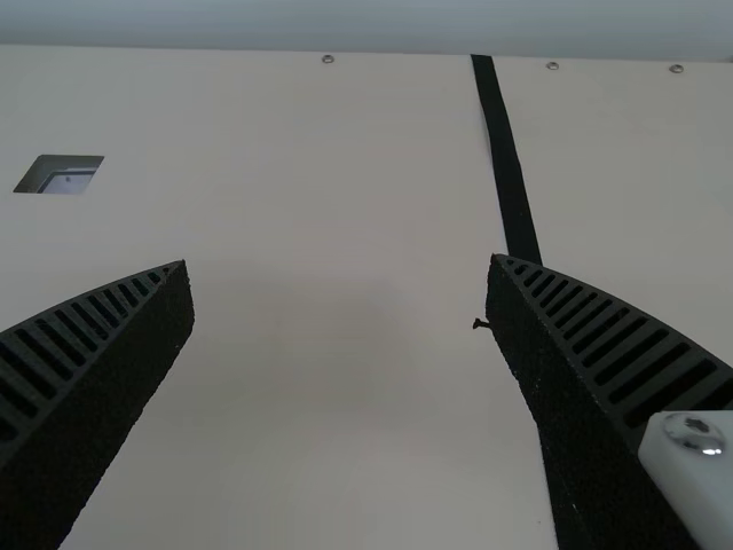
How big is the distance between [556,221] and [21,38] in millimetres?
665

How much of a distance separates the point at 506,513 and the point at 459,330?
0.112m

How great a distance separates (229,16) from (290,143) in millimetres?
234

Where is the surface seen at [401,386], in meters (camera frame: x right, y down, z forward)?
(0.021, 0.070, 0.280)

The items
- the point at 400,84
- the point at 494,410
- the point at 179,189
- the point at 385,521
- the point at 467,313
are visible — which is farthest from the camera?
the point at 400,84

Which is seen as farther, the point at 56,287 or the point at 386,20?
the point at 386,20

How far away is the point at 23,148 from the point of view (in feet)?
1.370

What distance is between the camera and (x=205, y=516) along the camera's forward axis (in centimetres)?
23.7

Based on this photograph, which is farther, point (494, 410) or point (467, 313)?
point (467, 313)

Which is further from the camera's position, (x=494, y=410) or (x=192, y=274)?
(x=192, y=274)

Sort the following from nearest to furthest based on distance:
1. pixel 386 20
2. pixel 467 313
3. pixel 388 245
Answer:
pixel 467 313 < pixel 388 245 < pixel 386 20

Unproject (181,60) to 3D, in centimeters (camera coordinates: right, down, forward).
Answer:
(-21.3, -24.6, 51.1)

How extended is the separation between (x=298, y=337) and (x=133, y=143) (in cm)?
26.9

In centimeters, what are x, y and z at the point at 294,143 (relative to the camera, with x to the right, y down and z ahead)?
(-6.8, -12.2, 42.0)

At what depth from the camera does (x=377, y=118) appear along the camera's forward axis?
1.455 feet

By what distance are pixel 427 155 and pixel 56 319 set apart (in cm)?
36.3

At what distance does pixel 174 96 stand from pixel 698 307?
507 millimetres

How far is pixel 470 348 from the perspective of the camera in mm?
295

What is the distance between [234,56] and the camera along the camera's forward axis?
51.5 cm

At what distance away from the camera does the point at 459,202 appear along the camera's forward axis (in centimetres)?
37.6

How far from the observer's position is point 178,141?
42.2cm

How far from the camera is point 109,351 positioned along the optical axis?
8.5cm

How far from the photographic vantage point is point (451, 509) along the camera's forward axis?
0.239 meters
